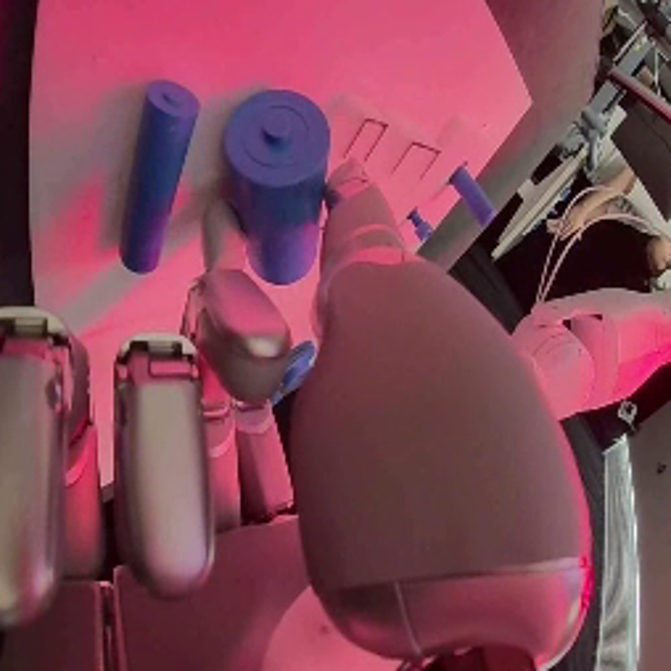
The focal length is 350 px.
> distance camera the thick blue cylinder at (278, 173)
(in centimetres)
I'd say 10.5 centimetres.
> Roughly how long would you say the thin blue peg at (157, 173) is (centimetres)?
Around 4.8 centimetres long.
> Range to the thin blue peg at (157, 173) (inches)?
That's 3.3 inches.
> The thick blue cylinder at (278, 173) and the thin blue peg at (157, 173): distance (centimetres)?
Somewhere around 3.7 centimetres.
